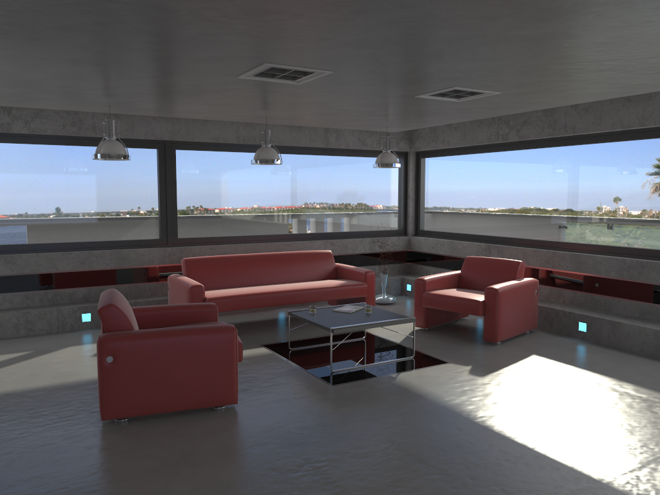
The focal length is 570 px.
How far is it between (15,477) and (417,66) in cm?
379

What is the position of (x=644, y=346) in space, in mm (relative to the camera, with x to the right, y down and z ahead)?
(3364, 1059, 6119)

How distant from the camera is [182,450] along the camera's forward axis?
3.84 metres

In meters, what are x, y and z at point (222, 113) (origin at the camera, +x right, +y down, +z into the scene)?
(-1.25, -1.55, 6.62)

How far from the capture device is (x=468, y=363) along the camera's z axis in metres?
5.79

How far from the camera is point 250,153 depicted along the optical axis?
28.5ft

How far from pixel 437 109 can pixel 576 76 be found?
1912 millimetres

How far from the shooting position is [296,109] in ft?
20.7

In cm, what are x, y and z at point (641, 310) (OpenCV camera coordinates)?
(356, 72, 652)

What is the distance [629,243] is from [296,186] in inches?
189

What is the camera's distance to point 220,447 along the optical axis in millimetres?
3875

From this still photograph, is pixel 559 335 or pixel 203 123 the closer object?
pixel 559 335

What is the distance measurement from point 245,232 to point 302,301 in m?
2.00

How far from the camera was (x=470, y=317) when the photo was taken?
26.2 ft

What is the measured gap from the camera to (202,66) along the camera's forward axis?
418 centimetres

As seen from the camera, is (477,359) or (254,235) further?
(254,235)

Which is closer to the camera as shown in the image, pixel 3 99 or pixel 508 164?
pixel 3 99

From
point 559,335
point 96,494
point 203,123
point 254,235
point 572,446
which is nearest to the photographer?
point 96,494

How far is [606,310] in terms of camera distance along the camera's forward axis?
22.6 feet

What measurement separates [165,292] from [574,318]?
212 inches

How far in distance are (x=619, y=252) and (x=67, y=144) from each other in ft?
23.0

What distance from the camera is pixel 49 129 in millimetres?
7170

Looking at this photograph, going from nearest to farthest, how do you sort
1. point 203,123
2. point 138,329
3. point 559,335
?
1. point 138,329
2. point 559,335
3. point 203,123
